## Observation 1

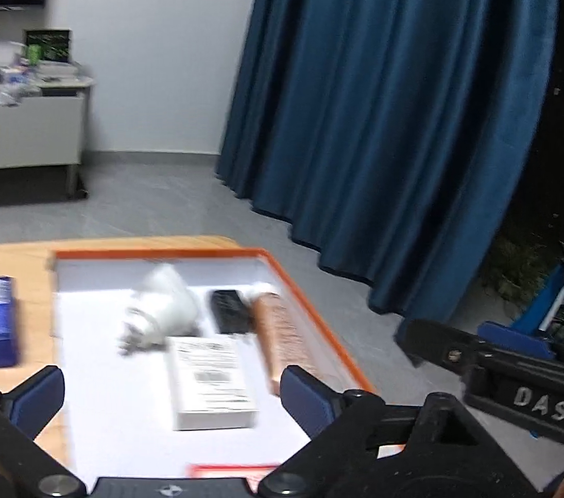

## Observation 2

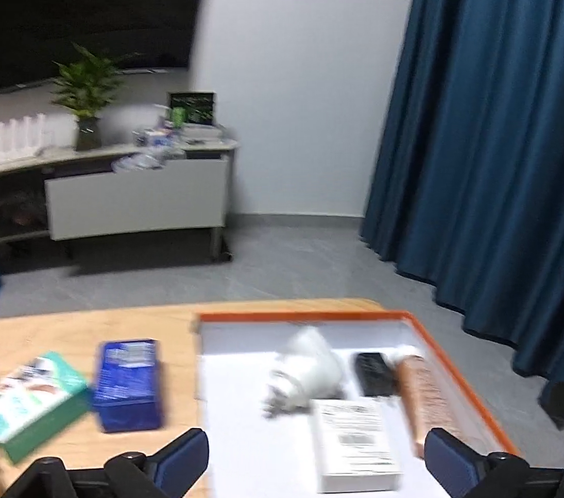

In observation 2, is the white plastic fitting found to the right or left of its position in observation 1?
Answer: right
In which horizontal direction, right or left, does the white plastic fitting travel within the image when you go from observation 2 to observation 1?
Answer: left
